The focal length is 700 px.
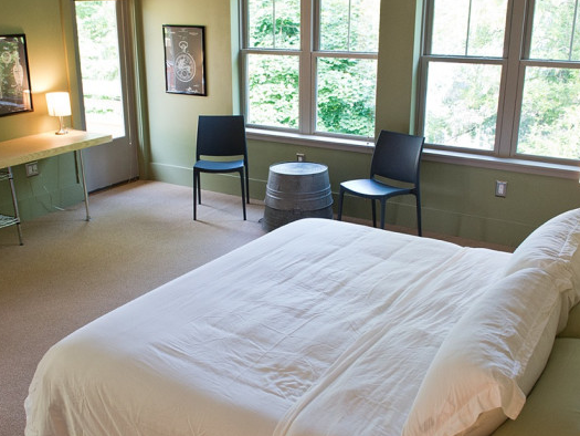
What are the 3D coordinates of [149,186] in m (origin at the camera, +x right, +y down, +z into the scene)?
(-1.42, -0.32, 7.05)

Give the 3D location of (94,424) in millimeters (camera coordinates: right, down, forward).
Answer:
(-710, 748, 2501)

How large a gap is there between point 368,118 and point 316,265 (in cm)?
279

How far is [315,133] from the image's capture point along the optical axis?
247 inches

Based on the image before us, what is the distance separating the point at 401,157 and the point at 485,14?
3.90 feet

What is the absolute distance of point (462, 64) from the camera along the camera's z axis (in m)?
5.45

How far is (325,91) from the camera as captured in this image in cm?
612

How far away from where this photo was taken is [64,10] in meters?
6.06

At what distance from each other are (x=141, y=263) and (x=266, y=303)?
7.56ft

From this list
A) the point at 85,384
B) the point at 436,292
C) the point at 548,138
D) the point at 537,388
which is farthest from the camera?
the point at 548,138

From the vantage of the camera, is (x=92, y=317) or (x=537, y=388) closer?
(x=537, y=388)

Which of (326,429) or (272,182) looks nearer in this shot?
(326,429)

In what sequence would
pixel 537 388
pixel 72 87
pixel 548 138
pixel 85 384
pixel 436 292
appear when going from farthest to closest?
1. pixel 72 87
2. pixel 548 138
3. pixel 436 292
4. pixel 85 384
5. pixel 537 388

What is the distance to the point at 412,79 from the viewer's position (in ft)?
18.1

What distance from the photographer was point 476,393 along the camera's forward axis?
1.90m

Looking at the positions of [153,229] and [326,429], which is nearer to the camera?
[326,429]

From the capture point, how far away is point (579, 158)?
5.15 meters

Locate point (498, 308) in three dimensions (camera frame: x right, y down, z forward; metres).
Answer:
(0.66, 0.28, 2.24)

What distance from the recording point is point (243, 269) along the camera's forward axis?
3.36 metres

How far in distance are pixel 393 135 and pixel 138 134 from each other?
2.82 m

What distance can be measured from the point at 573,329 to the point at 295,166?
3.40 meters

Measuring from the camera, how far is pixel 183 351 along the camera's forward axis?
2611 millimetres

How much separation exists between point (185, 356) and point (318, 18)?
13.5 ft
